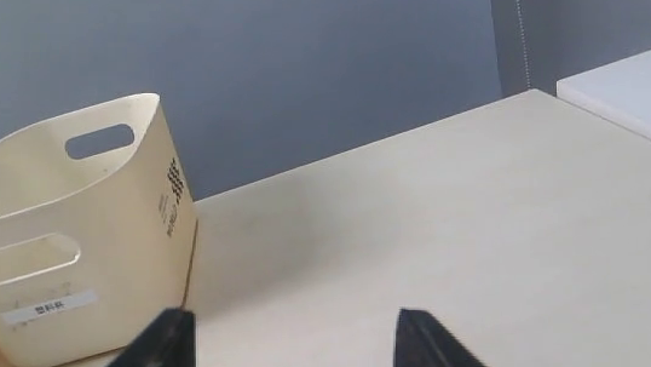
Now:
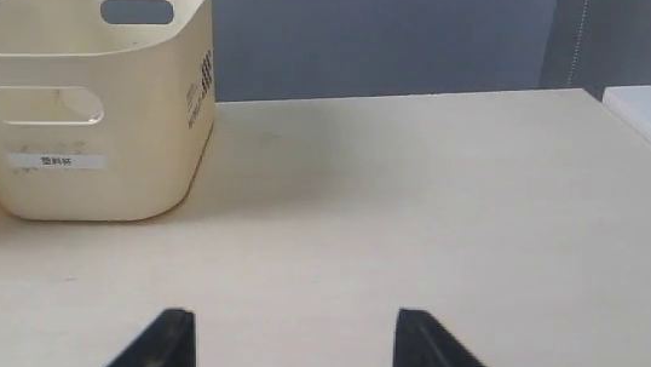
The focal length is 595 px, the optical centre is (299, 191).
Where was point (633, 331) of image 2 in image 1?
[641, 315]
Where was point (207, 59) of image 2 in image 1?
[173, 167]
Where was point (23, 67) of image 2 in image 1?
out of view
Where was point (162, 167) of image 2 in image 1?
[152, 283]
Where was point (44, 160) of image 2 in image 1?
[37, 310]
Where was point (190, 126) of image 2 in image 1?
[169, 235]
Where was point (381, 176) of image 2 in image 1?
[366, 228]
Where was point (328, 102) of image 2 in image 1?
[301, 170]
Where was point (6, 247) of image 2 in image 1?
out of view
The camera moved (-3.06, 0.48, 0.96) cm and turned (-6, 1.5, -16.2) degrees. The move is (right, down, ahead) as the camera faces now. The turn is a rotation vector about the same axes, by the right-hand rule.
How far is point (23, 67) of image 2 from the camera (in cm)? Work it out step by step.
In image 1: out of view, so can't triangulate
Depth ~ 39.3 cm
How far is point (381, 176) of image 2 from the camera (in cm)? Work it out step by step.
In image 1: (366, 228)
Lens distortion: small
With the camera's turn undone = (366, 228) rotated by (6, -1.5, 16.2) degrees = (346, 181)
Disparity in x = 346 - 381 = -35 px
Pixels from centre = 346 - 299 = 47 px
Depth = (focal length * move right - pixels from centre * move ahead) / disparity = (595 * (-3.06) - 47 * 0.96) / (-35) = (-1820.7 - 45.12) / (-35) = -1865.82 / (-35) = 53.3 cm
